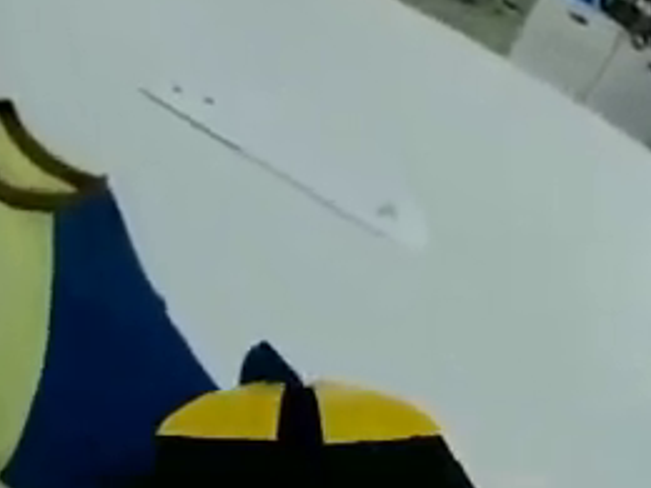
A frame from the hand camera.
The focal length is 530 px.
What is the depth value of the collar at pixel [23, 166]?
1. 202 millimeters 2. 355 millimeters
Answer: 2.
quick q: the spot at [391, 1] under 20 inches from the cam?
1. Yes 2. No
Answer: 2.
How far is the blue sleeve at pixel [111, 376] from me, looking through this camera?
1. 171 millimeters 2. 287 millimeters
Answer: 2.
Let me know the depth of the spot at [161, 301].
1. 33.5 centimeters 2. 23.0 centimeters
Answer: 1.
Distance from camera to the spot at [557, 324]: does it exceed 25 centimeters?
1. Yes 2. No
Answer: 1.
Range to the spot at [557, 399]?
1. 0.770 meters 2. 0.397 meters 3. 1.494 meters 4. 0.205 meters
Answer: 2.
